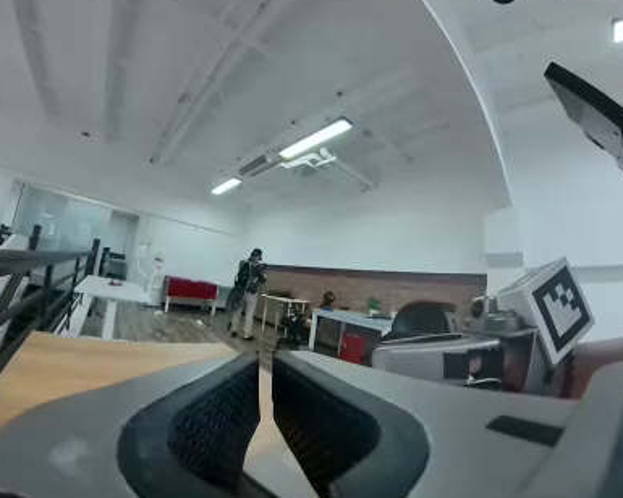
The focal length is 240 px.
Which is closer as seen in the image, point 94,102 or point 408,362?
point 408,362

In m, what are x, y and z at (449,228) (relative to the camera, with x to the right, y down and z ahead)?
(1.865, -0.252, 3.208)

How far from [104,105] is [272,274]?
15.701 ft

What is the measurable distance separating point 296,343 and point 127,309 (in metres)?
3.26

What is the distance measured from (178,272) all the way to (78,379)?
5.27 meters

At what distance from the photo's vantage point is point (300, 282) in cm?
492.0

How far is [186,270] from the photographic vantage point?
16.975 ft

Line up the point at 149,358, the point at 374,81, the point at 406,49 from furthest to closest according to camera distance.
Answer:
the point at 374,81
the point at 406,49
the point at 149,358

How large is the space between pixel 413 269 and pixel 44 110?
7461mm

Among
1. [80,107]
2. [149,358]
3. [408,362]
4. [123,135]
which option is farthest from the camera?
[123,135]

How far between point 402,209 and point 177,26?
384.5 cm

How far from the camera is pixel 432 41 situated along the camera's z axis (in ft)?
6.33

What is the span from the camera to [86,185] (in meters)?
3.95

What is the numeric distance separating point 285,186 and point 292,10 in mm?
3750

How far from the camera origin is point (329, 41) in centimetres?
209.5

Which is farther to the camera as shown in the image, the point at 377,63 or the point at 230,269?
the point at 230,269

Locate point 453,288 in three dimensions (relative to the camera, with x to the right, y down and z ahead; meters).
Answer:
(1.840, 0.515, 3.047)

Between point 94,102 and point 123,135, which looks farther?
point 123,135

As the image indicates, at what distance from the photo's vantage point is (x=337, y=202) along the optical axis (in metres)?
4.58

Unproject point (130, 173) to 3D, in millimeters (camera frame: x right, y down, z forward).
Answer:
(-4195, -1771, 4571)

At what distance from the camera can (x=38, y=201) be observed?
361.9 centimetres

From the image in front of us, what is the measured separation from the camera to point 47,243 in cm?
394.0

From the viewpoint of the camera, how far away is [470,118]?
9.195 feet
